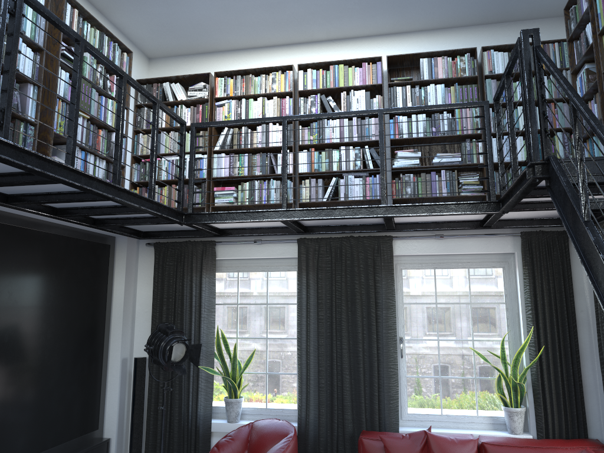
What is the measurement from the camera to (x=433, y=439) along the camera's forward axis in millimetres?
4177

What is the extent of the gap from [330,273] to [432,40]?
261 cm

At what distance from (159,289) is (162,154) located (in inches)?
55.1

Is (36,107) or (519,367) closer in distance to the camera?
(36,107)

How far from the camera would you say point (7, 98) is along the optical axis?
258 cm

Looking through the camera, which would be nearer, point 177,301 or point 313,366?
point 313,366

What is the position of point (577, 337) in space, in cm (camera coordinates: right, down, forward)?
(242, 115, 458)

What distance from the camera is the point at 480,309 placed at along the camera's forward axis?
16.3ft

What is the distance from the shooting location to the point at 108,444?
4986mm

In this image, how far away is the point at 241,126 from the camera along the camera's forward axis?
216 inches

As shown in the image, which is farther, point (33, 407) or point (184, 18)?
point (184, 18)

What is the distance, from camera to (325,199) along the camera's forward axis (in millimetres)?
5056

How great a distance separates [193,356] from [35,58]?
2.70 meters

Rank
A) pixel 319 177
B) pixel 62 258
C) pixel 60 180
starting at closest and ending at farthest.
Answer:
pixel 60 180, pixel 62 258, pixel 319 177

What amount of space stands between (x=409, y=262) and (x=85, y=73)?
3409mm

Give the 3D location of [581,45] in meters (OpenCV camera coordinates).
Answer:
(2.19, -1.26, 4.10)

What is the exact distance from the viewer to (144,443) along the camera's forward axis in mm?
5236

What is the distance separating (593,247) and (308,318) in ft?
10.2

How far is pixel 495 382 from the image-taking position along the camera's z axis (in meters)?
4.83

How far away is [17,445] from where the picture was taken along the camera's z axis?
3.95 metres

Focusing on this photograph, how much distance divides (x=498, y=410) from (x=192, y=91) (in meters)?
4.36

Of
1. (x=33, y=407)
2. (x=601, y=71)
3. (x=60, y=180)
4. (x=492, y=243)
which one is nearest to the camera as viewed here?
(x=60, y=180)

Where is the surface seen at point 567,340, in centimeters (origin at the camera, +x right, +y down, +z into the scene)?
(230, 117, 454)
